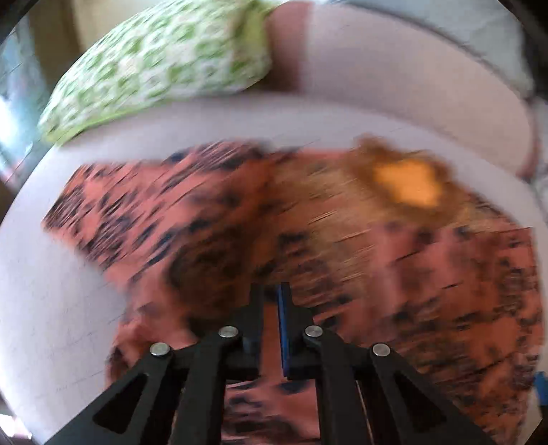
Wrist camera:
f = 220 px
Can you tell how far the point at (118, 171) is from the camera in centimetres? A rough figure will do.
24
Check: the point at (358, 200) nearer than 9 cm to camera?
No
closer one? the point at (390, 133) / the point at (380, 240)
point at (380, 240)
